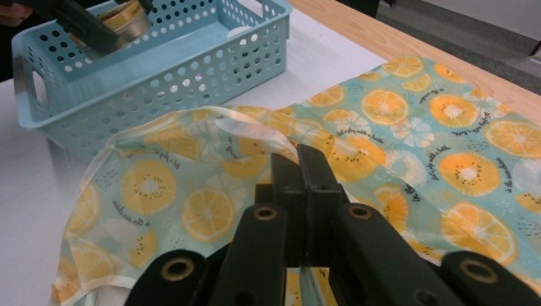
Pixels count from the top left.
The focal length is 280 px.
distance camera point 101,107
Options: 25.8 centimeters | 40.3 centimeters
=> 25.8 centimeters
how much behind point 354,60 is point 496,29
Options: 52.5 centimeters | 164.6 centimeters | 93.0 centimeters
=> 93.0 centimeters
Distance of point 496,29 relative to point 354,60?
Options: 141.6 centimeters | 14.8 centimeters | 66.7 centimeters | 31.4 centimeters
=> 141.6 centimeters
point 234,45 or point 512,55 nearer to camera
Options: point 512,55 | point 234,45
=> point 234,45
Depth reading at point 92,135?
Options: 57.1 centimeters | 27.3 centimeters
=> 27.3 centimeters
